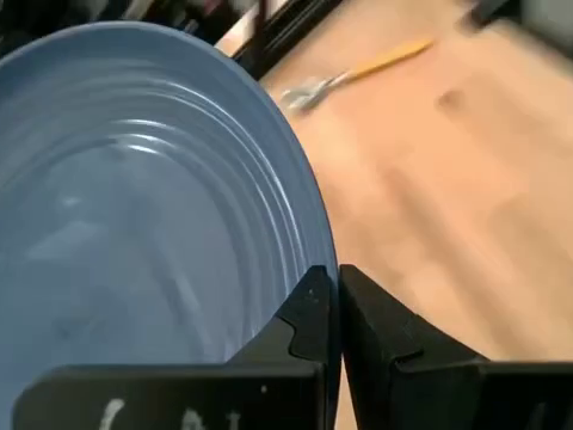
range to the surface at (115, 121)	15.7 centimetres
lens-to-surface at (565, 167) distance	29.4 centimetres
the surface at (166, 262) depth estimate	14.6 centimetres
the surface at (225, 337) camera distance	13.5 centimetres
the surface at (105, 393) distance to camera	3.6 centimetres
